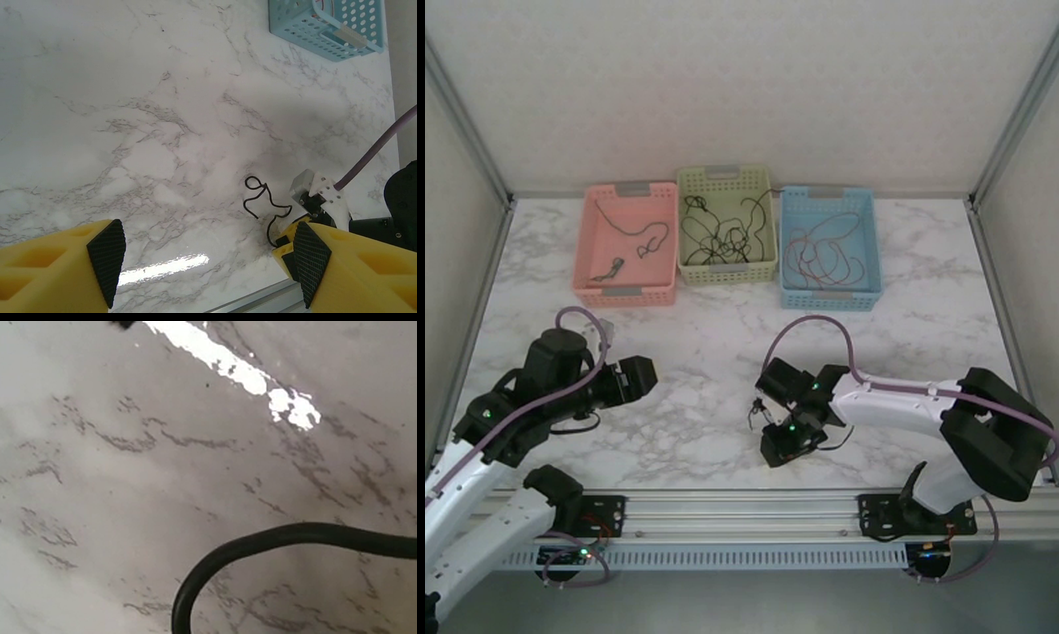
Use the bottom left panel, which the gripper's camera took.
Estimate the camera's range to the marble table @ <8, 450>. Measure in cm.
Close to 10.8 centimetres.
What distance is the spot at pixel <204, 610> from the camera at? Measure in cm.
The spot at pixel <204, 610> sits about 10.0 centimetres away.
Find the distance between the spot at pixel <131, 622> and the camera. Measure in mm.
Roughly 111 millimetres.
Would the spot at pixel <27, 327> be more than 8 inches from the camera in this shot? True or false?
false
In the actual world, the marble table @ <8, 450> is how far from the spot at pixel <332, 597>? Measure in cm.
Around 6.8 centimetres, point to point.
